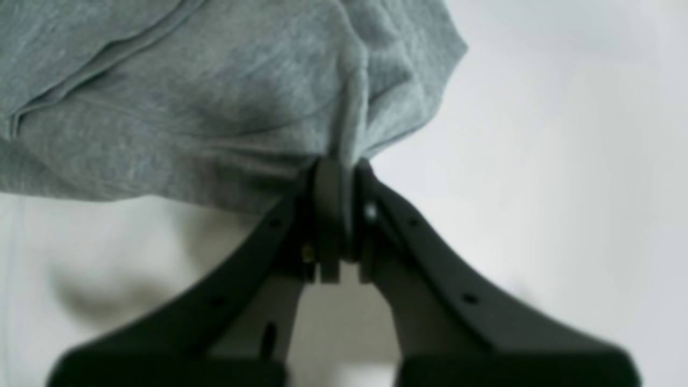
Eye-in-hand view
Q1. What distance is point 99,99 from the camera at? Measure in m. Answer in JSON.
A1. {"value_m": 0.116}

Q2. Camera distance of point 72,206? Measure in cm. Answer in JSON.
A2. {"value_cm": 11.9}

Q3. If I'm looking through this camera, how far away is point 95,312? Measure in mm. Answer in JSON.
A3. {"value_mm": 116}

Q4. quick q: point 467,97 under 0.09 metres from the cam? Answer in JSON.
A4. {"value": false}

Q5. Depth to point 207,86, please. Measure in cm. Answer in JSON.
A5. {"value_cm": 11.7}

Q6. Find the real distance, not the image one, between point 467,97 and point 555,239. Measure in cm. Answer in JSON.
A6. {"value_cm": 6.6}

